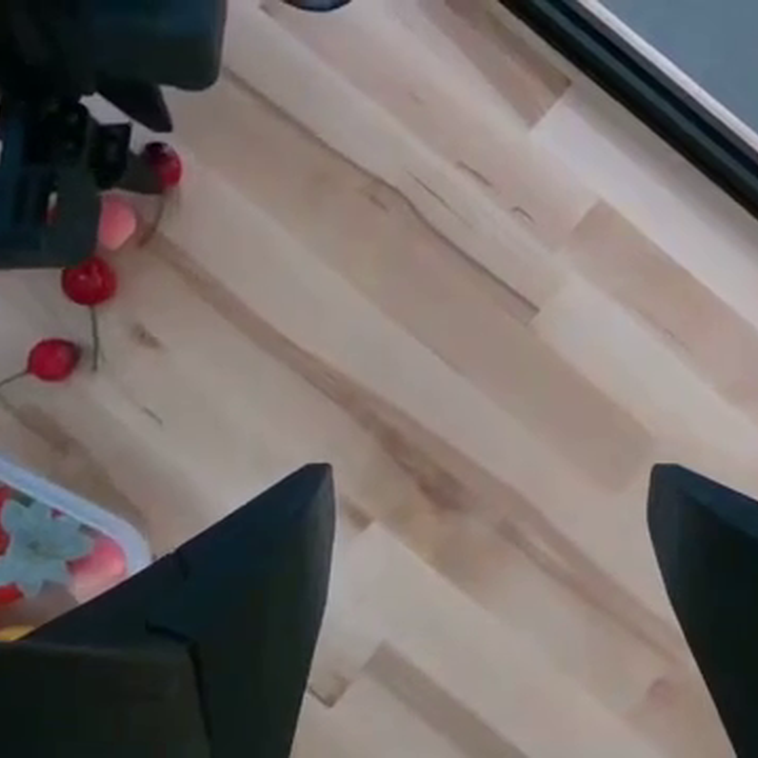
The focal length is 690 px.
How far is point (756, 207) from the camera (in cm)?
39.4
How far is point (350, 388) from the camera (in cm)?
36.9
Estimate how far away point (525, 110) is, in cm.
39.4
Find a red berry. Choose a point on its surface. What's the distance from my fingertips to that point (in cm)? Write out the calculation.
Where the fingertips would meet: pixel (511, 497), depth ≈ 10.9 cm
Red berry: pixel (95, 293), depth ≈ 34.4 cm
Forward = object depth − fingertip depth = 34.4 − 10.9 = 23.5 cm
Right of the fingertips ≈ -18.6 cm
Down from the fingertips ≈ -6.2 cm
Straight-line distance = √(forward² + right² + down²) = √(23.5² + (-18.6)² + (-6.2)²) = 30.6 cm
